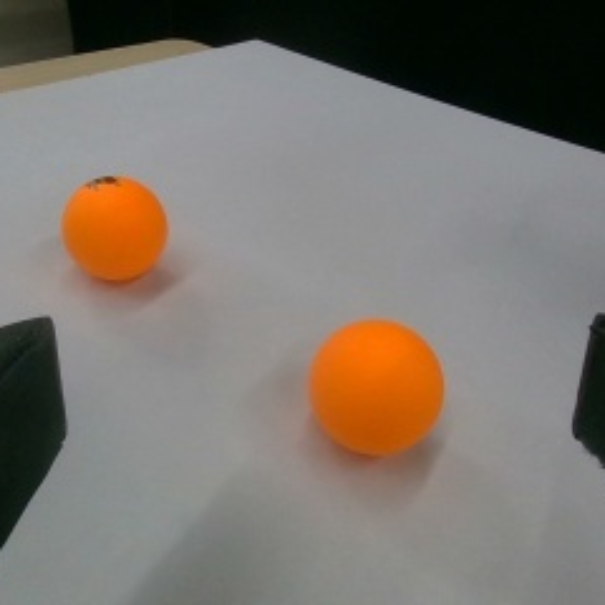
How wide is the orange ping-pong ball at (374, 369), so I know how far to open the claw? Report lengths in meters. Just about 0.04 meters.
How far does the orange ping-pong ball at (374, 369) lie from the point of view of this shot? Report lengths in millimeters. Somewhere near 149 millimeters.
